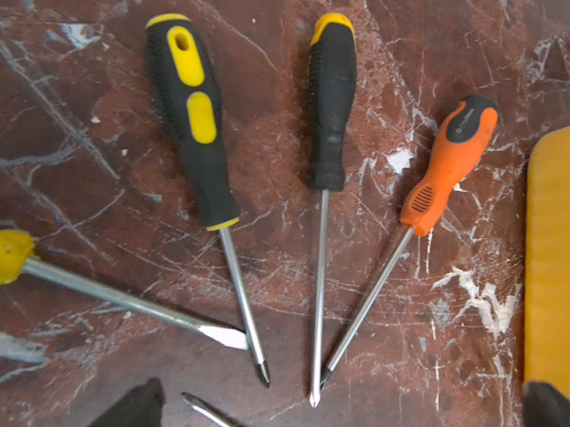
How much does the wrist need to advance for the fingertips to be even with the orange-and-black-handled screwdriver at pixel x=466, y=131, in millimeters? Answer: Roughly 165 millimeters.
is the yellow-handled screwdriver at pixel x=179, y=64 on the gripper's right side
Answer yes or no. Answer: No.
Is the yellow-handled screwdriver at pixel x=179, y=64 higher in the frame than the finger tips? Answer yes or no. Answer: Yes.
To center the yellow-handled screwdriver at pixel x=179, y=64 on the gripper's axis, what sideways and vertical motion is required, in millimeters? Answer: 62 millimeters left and 59 millimeters up.
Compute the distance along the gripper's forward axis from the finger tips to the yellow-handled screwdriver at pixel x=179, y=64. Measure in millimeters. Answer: Roughly 93 millimeters.
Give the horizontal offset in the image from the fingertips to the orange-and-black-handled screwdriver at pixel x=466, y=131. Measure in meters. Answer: 0.079 meters right.
